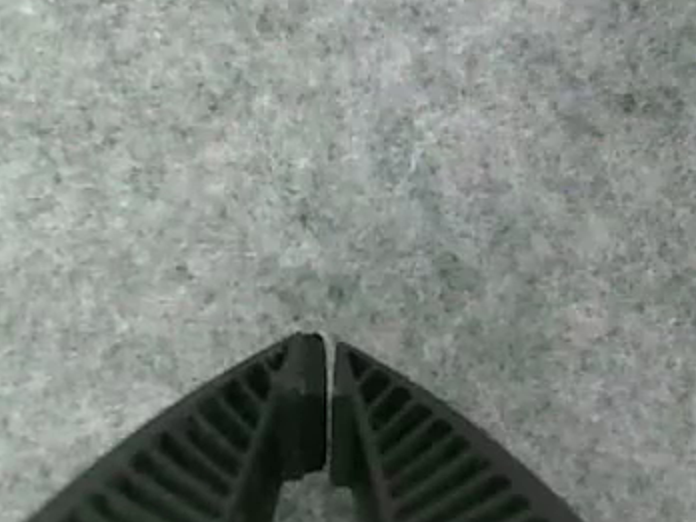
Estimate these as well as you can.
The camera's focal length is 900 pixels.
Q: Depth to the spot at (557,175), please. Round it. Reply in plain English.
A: From the viewpoint of this photo, the spot at (557,175) is 16 cm away.
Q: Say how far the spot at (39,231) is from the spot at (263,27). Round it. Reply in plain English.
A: As the crow flies, the spot at (39,231) to the spot at (263,27) is 5 cm.
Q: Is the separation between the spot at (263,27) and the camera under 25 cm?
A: yes
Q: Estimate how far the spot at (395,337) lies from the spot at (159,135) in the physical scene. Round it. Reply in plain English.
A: The 3D distance between the spot at (159,135) and the spot at (395,337) comes to 5 cm.
